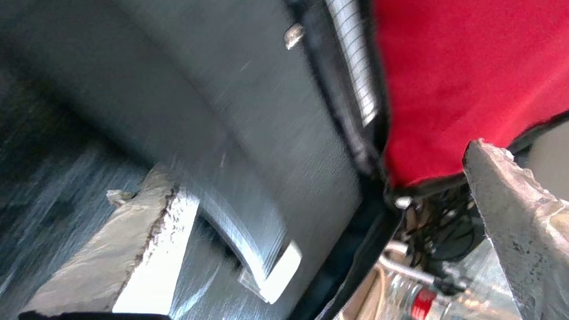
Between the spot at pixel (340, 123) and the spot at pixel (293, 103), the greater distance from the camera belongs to the spot at pixel (340, 123).
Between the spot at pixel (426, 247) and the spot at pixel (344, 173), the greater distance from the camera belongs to the spot at pixel (426, 247).
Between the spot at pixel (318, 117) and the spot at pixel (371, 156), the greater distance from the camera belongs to the spot at pixel (371, 156).
